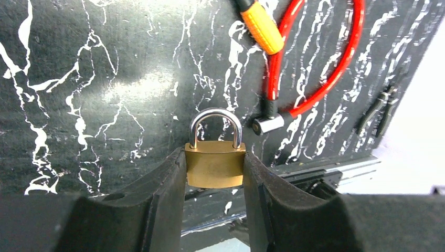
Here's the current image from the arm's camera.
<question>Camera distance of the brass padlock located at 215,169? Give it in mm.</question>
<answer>140 mm</answer>
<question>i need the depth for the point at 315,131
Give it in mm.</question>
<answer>429 mm</answer>
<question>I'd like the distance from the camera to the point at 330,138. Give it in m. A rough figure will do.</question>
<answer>0.47 m</answer>
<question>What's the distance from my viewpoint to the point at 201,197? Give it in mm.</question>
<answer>352 mm</answer>
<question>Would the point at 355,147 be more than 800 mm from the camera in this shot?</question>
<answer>no</answer>
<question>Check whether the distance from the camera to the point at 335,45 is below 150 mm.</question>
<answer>no</answer>
